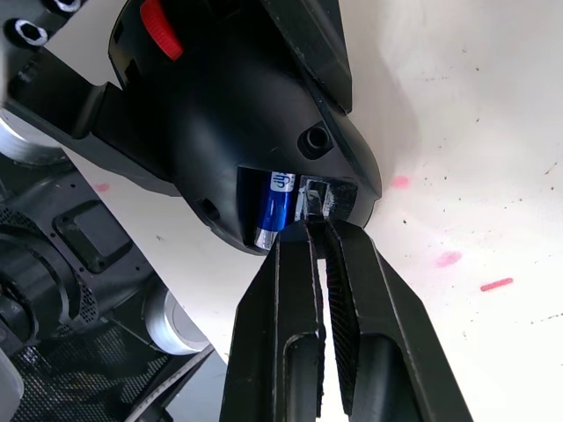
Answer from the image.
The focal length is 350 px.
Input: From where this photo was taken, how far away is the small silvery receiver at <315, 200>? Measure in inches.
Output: 4.4 in
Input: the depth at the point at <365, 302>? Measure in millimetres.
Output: 64 mm
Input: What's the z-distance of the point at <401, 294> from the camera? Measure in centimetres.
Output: 6.7 cm
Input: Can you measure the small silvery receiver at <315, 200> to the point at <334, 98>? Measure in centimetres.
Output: 3.2 cm
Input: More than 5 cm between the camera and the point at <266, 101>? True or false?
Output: true
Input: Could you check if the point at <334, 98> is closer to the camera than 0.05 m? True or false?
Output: false
